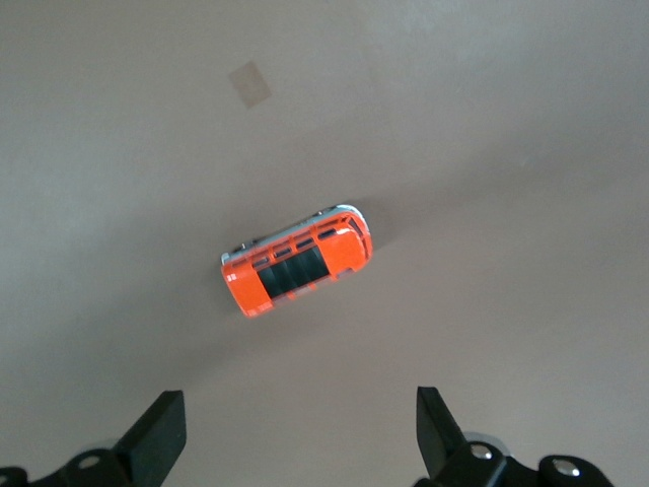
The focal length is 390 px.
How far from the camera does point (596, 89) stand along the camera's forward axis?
34.0 centimetres

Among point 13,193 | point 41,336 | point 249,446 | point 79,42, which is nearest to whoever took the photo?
point 79,42

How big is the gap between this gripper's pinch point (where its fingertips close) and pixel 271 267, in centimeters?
14.8

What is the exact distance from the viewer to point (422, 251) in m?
0.365

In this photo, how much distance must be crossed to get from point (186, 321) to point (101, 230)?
0.106 m

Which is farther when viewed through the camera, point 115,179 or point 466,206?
point 466,206

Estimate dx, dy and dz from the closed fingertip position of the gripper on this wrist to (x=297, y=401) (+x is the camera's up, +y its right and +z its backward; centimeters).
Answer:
(-9.3, -2.0, -23.2)

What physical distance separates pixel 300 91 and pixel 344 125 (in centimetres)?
4.4

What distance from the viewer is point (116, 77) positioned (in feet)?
0.984

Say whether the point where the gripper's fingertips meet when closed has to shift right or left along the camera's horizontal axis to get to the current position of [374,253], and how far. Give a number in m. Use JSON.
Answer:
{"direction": "right", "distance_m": 0.053}

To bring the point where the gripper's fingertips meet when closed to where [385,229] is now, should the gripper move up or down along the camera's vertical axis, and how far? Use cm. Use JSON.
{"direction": "up", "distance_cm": 7.9}

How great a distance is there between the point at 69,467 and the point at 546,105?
0.394m

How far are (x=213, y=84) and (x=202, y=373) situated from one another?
0.261 metres

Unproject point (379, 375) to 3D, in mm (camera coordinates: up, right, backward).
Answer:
(-130, 53, -398)

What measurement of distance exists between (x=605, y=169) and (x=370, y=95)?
232 mm

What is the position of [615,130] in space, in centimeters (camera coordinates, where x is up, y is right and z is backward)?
(10.6, 26.0, -35.2)

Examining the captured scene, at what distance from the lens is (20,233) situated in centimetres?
32.5

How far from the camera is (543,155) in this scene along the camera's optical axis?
352mm

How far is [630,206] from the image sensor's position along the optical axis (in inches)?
14.72

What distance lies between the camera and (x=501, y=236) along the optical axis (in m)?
0.369

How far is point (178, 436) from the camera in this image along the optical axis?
0.145 metres

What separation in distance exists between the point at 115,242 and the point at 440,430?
312 millimetres

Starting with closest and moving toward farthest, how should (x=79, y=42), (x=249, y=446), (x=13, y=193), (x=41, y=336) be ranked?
(x=79, y=42)
(x=13, y=193)
(x=41, y=336)
(x=249, y=446)

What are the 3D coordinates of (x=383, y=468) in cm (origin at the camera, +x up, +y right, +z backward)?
(-24.4, 6.2, -43.2)

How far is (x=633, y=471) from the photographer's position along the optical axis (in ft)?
1.549

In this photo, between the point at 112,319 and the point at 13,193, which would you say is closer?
the point at 13,193

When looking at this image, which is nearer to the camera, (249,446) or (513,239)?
(513,239)
